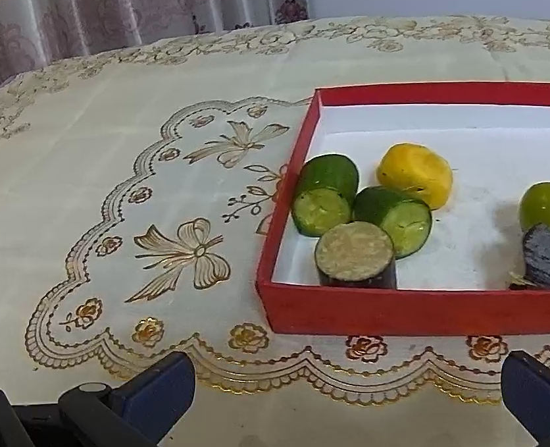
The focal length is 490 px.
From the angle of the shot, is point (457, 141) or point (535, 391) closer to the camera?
point (535, 391)

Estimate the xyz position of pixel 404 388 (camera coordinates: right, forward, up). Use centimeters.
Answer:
(5.1, 18.6, -6.6)

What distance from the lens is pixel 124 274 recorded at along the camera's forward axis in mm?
270

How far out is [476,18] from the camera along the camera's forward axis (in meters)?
0.54

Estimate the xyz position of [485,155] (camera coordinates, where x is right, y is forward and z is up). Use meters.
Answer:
(0.134, 0.294, 0.045)

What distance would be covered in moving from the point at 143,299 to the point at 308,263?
0.289 ft

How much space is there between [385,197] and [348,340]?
7.0cm

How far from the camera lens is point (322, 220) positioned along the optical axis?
0.25 m

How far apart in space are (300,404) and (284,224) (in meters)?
0.09

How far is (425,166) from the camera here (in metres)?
0.25

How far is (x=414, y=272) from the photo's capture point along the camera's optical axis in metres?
0.23

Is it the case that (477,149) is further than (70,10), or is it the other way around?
(70,10)

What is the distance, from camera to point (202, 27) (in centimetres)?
113.0

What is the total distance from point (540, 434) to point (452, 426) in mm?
75

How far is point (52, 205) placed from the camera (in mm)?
347

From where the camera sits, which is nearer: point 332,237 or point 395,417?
point 395,417

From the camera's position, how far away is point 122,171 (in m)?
0.36
